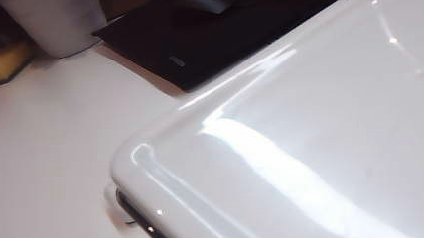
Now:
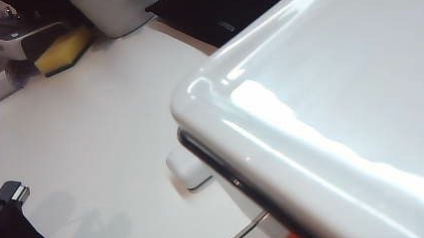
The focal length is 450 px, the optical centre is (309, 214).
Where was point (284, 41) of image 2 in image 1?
[227, 116]
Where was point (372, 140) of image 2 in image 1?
[298, 230]
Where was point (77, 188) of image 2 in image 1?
[4, 215]
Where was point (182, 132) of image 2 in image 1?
[120, 193]
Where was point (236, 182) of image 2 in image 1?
out of view
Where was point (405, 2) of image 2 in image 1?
[337, 96]
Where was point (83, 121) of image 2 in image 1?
[16, 143]
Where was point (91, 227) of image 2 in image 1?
out of view
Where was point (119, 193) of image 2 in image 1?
[49, 224]
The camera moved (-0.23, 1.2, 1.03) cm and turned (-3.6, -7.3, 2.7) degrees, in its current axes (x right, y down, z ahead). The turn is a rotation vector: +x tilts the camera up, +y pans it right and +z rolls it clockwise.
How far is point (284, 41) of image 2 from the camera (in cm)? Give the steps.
Match in image 1: (227, 116)
Lens distortion: small
Without the rotation = (227, 116) rotated by (3.6, 7.3, -2.7) degrees = (279, 90)
Parallax in y = 90 − 41 = 49 px
Pixels from centre = 90 − 214 = -124 px
Depth = (focal length × move down − pixels from centre × move ahead) / parallax = (450 × 1.2 − (-124) × 1.03) / 49 = (540 − (-127.72)) / 49 = 667.72 / 49 = 13.6 cm
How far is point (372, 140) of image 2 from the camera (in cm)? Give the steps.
Match in image 1: (298, 230)
Lens distortion: small
Without the rotation = (298, 230) rotated by (3.6, 7.3, -2.7) degrees = (356, 201)
Parallax in y = 201 − 140 = 61 px
Pixels from centre = 201 − 214 = -13 px
Depth = (focal length × move down − pixels from centre × move ahead) / parallax = (450 × 1.2 − (-13) × 1.03) / 61 = (540 − (-13.39)) / 61 = 553.39 / 61 = 9.1 cm
